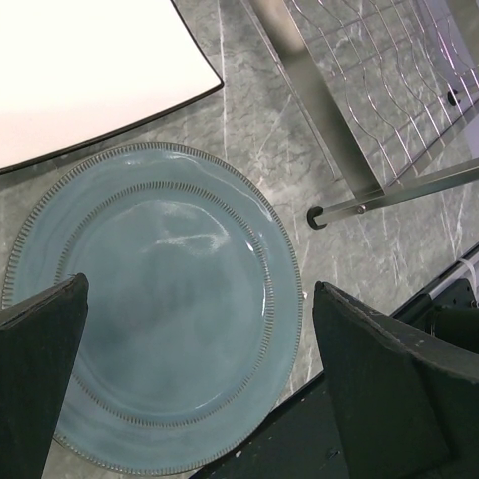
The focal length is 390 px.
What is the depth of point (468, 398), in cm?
5.7
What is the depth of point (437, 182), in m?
0.278
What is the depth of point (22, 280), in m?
0.218
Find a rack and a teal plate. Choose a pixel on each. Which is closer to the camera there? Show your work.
Rack: pixel (421, 60), depth ≈ 55.7 cm
Teal plate: pixel (182, 249), depth ≈ 29.0 cm
Compare the depths: 29.0 < 55.7
Closer: teal plate
